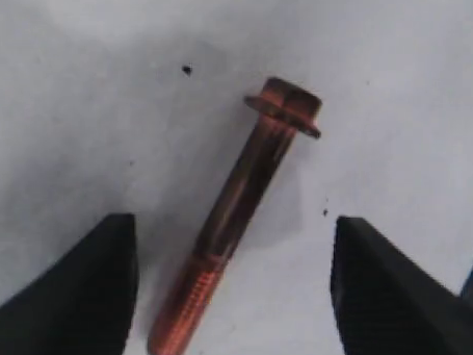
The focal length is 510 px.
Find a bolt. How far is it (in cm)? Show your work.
Pixel: (240, 209)
Edge pixels: (148, 330), (300, 88)
Size in the image = √((300 − 148)² + (330 − 88)²) = 286 px
True size ≈ 6.9 cm
Distance = focal length × true size / size in the image = 510 × 6.9 / 286 = 12.3 cm
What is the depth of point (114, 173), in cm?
11.5
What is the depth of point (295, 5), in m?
0.127
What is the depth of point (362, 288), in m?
0.097
